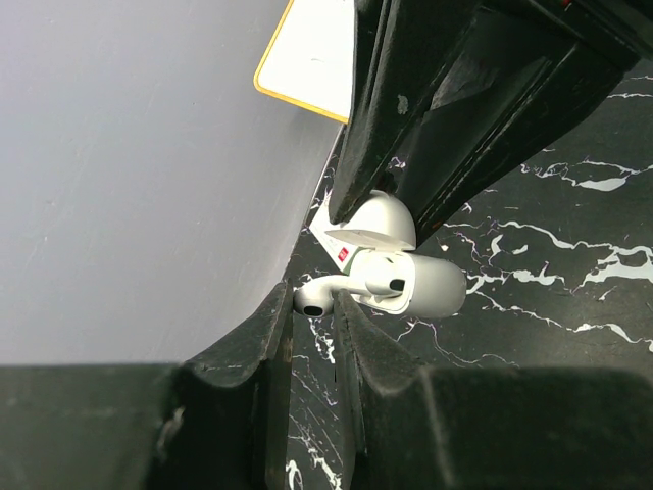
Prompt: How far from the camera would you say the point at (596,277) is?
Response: approx. 9.3 in

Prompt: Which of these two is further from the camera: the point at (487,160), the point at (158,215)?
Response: the point at (158,215)

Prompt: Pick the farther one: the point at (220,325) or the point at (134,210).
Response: the point at (220,325)

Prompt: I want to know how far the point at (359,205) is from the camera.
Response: approx. 5.1 in

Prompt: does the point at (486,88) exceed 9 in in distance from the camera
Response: no

